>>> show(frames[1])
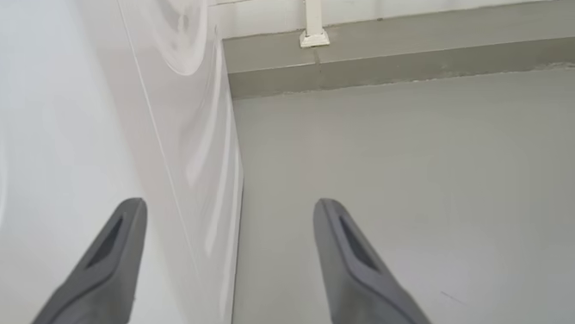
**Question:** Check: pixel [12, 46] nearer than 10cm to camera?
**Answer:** no

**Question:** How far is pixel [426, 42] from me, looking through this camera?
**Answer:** 112.0cm

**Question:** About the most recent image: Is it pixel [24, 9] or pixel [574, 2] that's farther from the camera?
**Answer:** pixel [574, 2]

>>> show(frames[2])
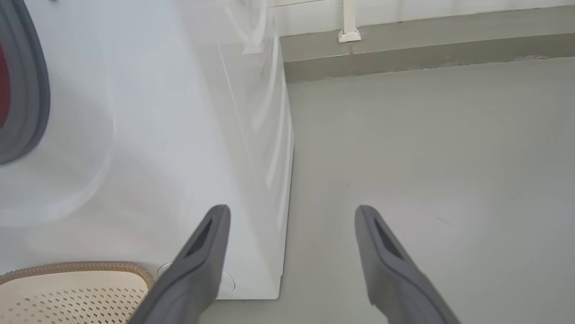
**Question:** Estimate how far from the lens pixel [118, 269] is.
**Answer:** 41.5cm

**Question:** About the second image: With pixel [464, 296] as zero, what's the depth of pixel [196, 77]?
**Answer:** -21.3cm

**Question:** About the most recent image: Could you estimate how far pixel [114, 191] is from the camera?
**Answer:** 33.4cm

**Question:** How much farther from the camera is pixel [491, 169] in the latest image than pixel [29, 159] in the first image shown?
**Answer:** 42.0cm

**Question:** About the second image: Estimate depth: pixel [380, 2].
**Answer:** 119.9cm

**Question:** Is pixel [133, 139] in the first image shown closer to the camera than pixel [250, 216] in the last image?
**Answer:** yes

